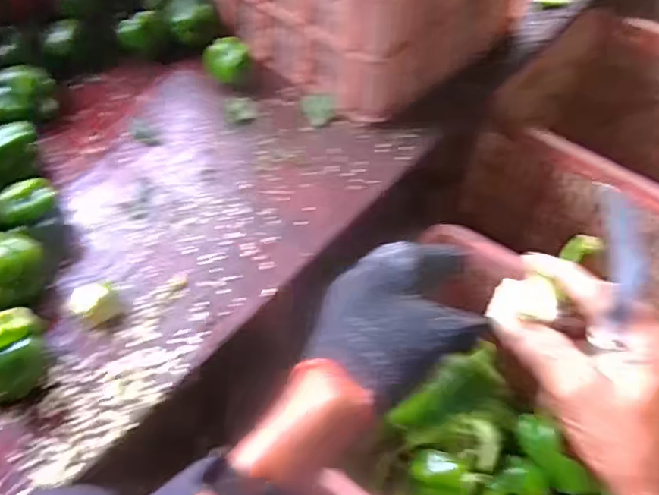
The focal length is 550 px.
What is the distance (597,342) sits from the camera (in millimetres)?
342

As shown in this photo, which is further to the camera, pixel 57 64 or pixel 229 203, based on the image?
pixel 57 64

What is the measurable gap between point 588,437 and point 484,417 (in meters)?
0.383

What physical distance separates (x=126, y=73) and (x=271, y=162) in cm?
27.6

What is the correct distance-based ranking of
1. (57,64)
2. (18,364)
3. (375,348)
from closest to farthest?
1. (375,348)
2. (18,364)
3. (57,64)

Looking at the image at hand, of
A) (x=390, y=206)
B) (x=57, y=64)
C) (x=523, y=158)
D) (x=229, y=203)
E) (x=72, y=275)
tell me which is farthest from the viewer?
(x=390, y=206)

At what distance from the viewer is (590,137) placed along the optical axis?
3.895 ft

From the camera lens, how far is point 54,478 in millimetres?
461

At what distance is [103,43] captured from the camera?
0.745 meters

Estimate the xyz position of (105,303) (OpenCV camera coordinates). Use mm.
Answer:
(-228, 57, 533)

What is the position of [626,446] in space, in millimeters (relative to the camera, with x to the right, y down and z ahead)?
(156, 105, 313)

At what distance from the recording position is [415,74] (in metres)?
0.697

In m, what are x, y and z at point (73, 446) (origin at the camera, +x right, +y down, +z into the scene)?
(-0.234, 0.181, 0.476)

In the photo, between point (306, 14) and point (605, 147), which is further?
point (605, 147)

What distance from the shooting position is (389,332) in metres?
0.312

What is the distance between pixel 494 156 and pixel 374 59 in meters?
0.323

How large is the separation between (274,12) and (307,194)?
0.250m

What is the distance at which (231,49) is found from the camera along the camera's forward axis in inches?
28.13

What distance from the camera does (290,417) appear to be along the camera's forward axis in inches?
11.86

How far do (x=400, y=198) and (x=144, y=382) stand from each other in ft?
2.306

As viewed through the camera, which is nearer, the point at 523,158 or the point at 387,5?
the point at 387,5

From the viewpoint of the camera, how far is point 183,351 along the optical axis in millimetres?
536

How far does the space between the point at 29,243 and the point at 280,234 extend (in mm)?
270
